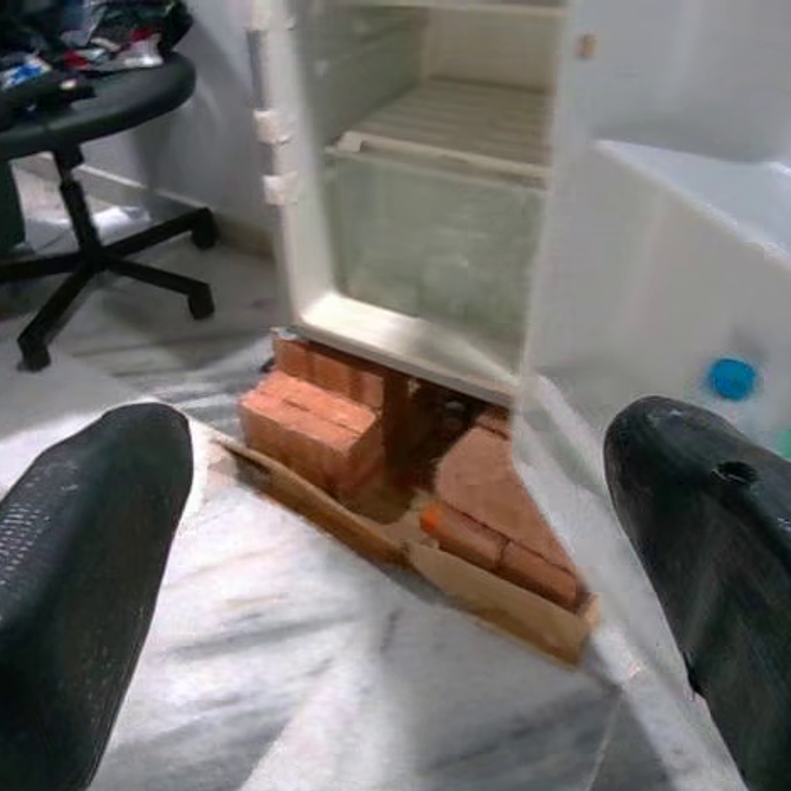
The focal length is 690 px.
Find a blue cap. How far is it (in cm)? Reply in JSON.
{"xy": [732, 377], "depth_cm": 44.2}
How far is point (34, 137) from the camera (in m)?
1.054
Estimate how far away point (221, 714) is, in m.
0.810
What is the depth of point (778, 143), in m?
0.404
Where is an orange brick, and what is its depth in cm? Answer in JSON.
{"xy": [463, 537], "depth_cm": 85.3}
